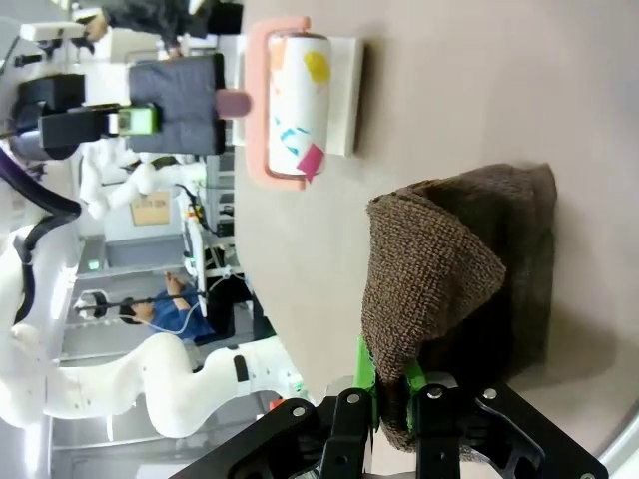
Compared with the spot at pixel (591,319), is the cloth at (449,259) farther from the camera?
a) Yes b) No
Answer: b
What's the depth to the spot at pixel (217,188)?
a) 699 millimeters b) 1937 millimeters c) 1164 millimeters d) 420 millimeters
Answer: b
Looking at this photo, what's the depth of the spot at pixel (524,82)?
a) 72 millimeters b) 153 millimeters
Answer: b
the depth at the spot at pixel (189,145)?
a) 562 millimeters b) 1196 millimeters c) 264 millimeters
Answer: c
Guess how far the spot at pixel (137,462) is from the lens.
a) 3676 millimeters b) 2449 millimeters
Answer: b
